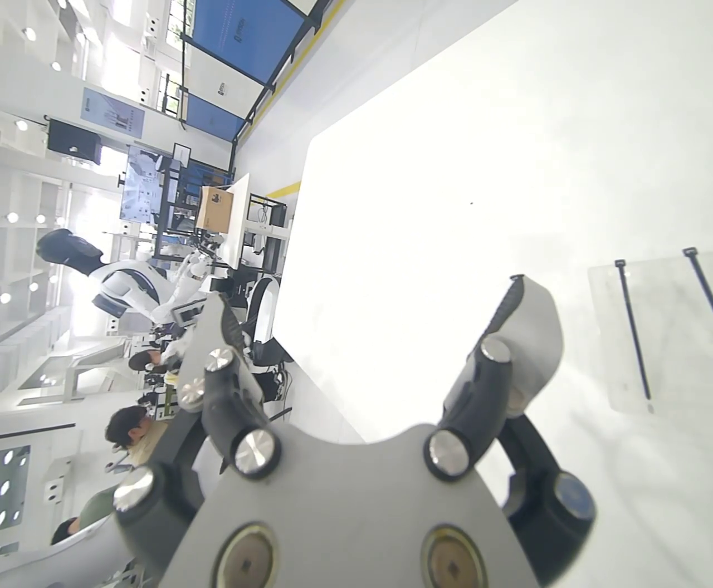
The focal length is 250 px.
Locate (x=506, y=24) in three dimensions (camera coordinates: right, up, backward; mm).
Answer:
(152, 289, -284)

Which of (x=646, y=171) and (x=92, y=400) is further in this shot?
(x=92, y=400)

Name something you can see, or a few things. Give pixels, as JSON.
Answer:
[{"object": "clear sheet", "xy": [669, 345]}]

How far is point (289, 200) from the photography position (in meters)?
2.635

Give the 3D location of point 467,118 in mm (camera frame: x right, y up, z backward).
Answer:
(119, 201, -314)

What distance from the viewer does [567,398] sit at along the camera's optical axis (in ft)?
0.678

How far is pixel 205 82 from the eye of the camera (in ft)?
10.476

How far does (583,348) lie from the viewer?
202mm

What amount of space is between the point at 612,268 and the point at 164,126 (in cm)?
553.2

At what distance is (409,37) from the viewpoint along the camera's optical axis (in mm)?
1458

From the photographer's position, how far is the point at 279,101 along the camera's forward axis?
315.1 centimetres

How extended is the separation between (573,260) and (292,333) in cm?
62.6

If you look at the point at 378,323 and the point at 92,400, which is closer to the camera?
the point at 378,323

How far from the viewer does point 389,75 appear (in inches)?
62.05

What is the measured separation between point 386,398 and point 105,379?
207.57 inches

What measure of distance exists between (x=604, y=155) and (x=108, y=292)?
5.741 ft

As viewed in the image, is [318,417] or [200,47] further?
[200,47]

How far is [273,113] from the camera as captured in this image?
10.843ft
